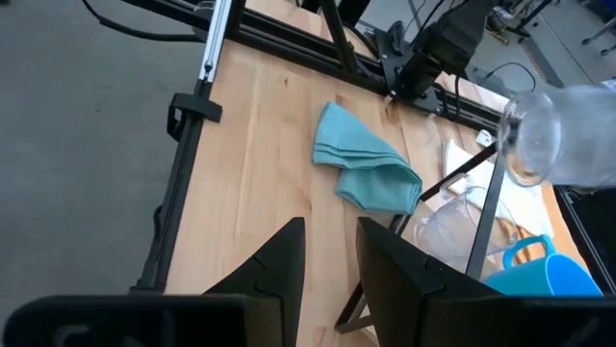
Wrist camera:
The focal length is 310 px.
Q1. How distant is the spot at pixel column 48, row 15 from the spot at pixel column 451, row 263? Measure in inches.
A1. 73.3 in

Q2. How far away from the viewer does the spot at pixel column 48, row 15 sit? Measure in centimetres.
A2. 139.3 cm

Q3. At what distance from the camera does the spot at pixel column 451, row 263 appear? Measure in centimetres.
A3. 39.0 cm

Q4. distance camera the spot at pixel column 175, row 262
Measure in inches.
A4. 12.0 in

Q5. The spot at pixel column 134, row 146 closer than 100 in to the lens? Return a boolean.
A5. true

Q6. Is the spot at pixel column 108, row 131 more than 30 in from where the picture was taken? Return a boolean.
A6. true

